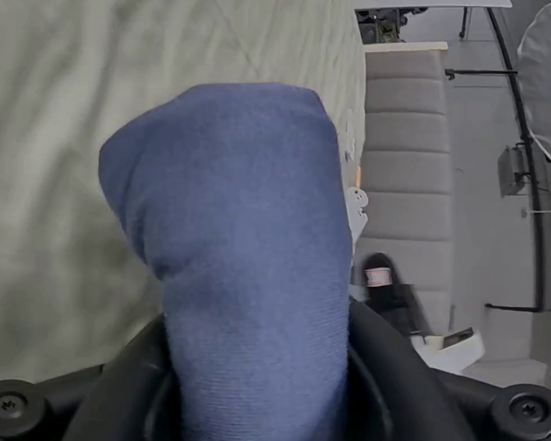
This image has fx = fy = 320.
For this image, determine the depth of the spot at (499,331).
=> 236.0 inches
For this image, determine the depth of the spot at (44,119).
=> 5.8 inches
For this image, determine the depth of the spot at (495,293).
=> 241.8 inches
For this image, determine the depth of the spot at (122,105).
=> 7.8 inches
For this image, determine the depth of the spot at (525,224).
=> 239.7 inches
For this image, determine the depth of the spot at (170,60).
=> 9.2 inches
